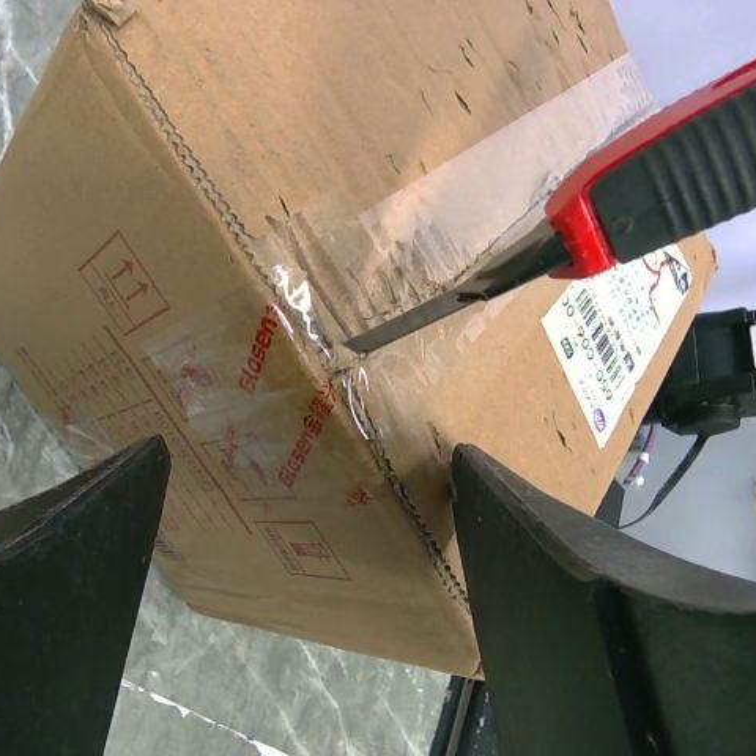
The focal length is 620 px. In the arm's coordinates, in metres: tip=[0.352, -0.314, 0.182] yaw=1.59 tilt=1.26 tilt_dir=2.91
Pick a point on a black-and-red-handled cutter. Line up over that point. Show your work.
Black-and-red-handled cutter: pixel (750, 137)
Going straight down, the gripper lands at: (305, 455)
Error right in the picture ≈ 0.001 m
Error up in the picture ≈ 0.030 m
Picture right, in the arm's axes = (cos(yaw), sin(yaw)) = (cos(1.59), sin(1.59)) = (-0.019, 1.000)
Picture up, in the arm's axes = (-sin(yaw), cos(yaw)) = (-1.000, -0.019)
Move = error right × picture right + error up × picture up = 0.001 × (-0.019, 1.000) + 0.030 × (-1.000, -0.019) = (-0.030, 0.000) m
New position = tip + move = (0.352, -0.314) + (-0.030, 0.000) = (0.322, -0.314) m
Distance to move = √((-0.030)² + 0.000²) = 0.030 m
Lined up already (within 0.02 m)? 0.030 ≥ 0.02, so no
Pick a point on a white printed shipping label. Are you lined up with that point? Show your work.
White printed shipping label: pixel (607, 326)
Going straight down, the gripper lands at: (305, 455)
Error right in the picture ≈ 0.117 m
Error up in the picture ≈ 0.057 m
Picture right, in the arm's axes = (cos(yaw), sin(yaw)) = (cos(1.59), sin(1.59)) = (-0.019, 1.000)
Picture up, in the arm's axes = (-sin(yaw), cos(yaw)) = (-1.000, -0.019)
Move = error right × picture right + error up × picture up = 0.117 × (-0.019, 1.000) + 0.057 × (-1.000, -0.019) = (-0.059, 0.116) m
New position = tip + move = (0.352, -0.314) + (-0.059, 0.116) = (0.293, -0.198) m
Distance to move = √((-0.059)² + 0.116²) = 0.130 m
Lined up (within 0.02 m)? 0.130 ≥ 0.02, so no
